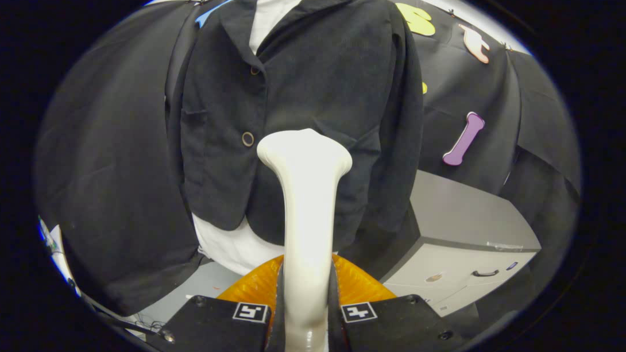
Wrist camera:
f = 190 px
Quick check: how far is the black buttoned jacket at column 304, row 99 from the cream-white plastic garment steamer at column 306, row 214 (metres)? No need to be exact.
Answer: 0.18 m
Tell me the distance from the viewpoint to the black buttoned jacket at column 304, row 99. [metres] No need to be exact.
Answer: 0.23 m
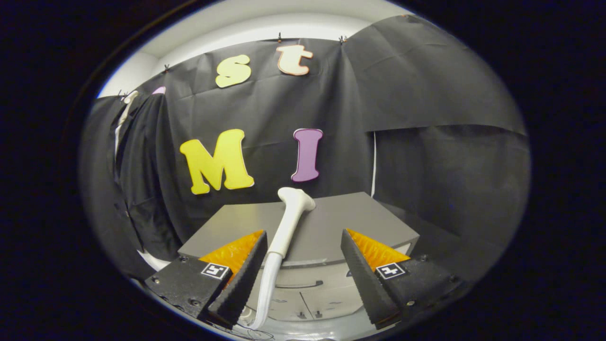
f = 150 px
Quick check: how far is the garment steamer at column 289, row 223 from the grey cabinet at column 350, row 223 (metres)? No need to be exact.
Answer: 0.14 m
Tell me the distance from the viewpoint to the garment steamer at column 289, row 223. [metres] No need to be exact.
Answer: 0.28 m
